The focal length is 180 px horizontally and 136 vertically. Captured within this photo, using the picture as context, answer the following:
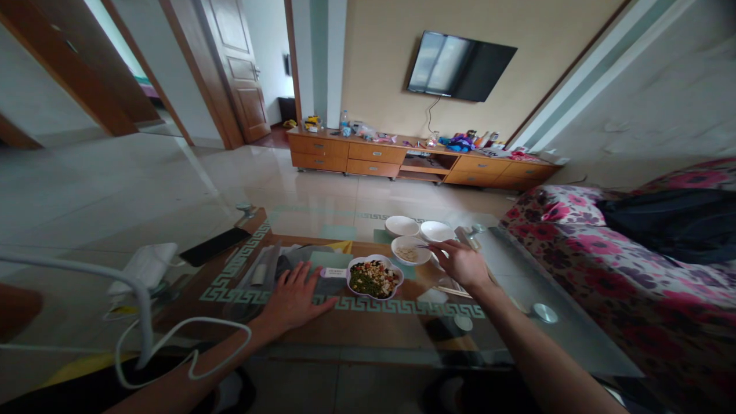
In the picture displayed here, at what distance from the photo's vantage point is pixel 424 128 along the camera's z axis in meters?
1.96

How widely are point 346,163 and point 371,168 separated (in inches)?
9.88

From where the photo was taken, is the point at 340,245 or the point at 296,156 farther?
the point at 296,156

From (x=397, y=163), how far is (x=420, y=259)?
4.700ft

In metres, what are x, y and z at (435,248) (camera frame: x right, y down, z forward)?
(0.160, 0.131, 0.433)

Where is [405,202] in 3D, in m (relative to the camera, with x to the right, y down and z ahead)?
(0.398, -0.068, 1.928)

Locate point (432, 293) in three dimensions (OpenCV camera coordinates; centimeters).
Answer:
(26.4, 47.1, 73.7)

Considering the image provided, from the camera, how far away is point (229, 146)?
2.19 m

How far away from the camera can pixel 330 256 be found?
0.52 m

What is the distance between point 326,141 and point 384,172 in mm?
659

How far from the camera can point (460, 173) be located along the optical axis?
1.87 metres

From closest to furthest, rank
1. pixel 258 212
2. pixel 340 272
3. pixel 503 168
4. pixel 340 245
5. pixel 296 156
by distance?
pixel 340 272
pixel 258 212
pixel 340 245
pixel 296 156
pixel 503 168

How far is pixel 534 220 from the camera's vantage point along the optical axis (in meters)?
1.10

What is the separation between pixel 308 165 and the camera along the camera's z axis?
1.77 metres

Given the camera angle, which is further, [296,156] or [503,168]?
[503,168]

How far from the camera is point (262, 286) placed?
2.322ft

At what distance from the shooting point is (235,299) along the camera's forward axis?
401 millimetres

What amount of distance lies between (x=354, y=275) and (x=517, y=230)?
1304 millimetres

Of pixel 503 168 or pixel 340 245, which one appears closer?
pixel 340 245

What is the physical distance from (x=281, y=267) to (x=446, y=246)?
0.60 metres

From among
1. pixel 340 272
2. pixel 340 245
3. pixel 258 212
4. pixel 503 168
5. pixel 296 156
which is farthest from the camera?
pixel 503 168

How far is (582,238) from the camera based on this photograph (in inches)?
35.22

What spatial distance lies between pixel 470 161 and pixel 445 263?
177.4cm
